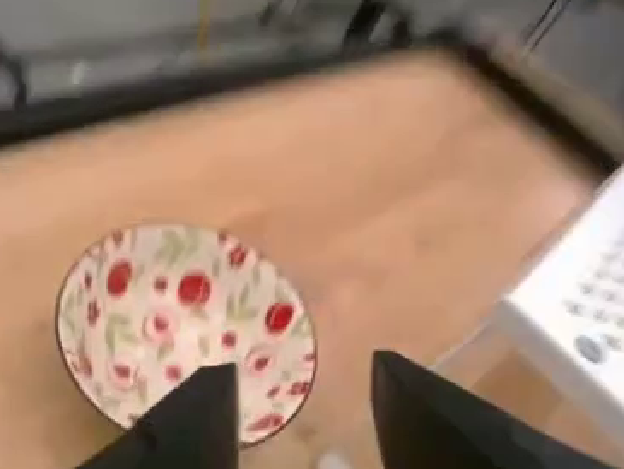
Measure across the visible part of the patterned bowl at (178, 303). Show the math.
True size ≈ 12.4 cm
Edges: (58, 312), (315, 349)
Size in the image = √((315 − 58)² + (349 − 312)²) = 260 px
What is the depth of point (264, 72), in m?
0.503
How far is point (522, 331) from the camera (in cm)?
18.4
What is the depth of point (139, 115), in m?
0.425
